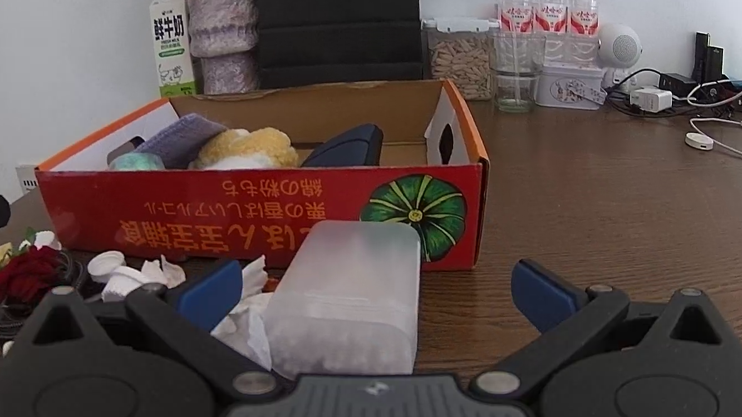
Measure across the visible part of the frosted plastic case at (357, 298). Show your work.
Actual span ~ 6.3 cm
Edge pixels: (271, 297), (418, 300)
Span in the image = sqrt((418 - 271)**2 + (300 - 297)**2) = 147 px
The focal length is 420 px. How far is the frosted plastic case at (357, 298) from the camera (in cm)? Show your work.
Depth = focal length * actual span / span in the image = 420 * 6.3 / 147 = 18.0 cm
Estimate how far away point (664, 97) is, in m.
0.539
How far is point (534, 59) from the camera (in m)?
0.551
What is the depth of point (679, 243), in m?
0.242
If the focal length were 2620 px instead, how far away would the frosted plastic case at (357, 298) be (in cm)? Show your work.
Depth = focal length * actual span / span in the image = 2620 * 6.3 / 147 = 112.3 cm
